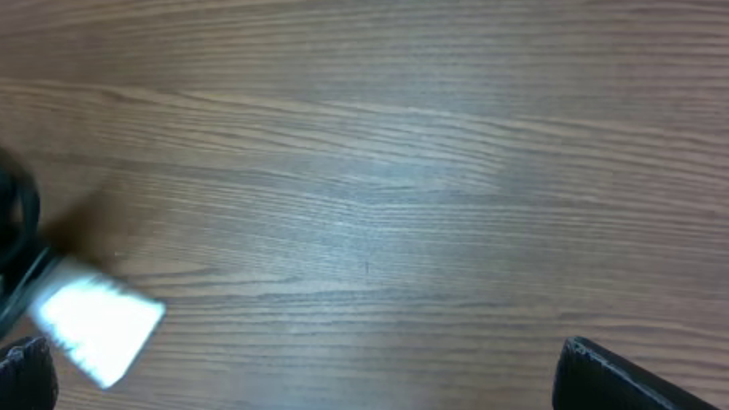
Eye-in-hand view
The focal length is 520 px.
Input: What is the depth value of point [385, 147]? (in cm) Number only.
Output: 47.2
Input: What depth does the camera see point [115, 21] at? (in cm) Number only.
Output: 48.7
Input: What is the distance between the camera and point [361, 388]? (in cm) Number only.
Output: 44.9
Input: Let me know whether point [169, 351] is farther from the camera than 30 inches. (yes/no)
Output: No.
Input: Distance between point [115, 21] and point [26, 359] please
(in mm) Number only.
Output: 497
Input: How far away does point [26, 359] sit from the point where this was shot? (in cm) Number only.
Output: 8.2
